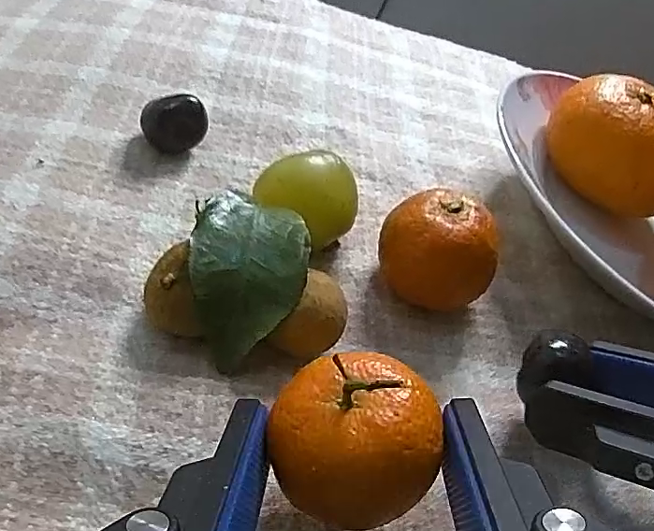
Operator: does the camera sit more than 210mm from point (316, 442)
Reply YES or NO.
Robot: NO
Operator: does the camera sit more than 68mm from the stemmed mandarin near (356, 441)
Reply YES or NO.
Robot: YES
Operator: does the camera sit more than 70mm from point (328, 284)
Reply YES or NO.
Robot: YES
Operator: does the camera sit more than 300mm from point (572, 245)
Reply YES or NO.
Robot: NO
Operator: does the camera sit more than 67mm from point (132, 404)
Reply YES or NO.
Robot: YES
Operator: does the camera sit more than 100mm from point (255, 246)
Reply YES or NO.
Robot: YES
